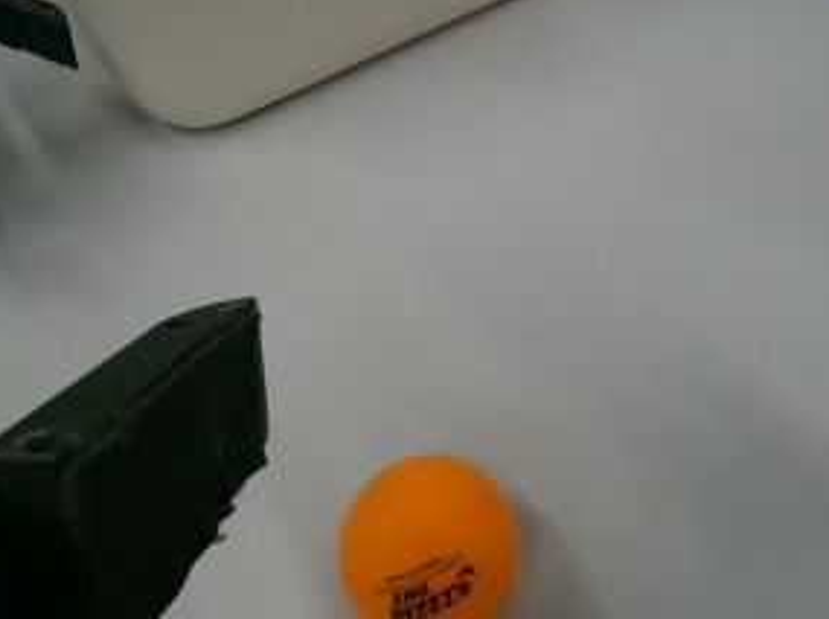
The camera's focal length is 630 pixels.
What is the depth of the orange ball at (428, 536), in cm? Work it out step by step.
Real size: about 3.7 cm
Endpoints: (341, 536), (516, 536)
Size in the image = 516 - 341 = 175 px
Depth = focal length * real size / size in the image = 630 * 3.7 / 175 = 13.3 cm
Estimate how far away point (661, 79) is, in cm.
30.2
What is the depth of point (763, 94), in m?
0.29
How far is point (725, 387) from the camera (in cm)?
18.7
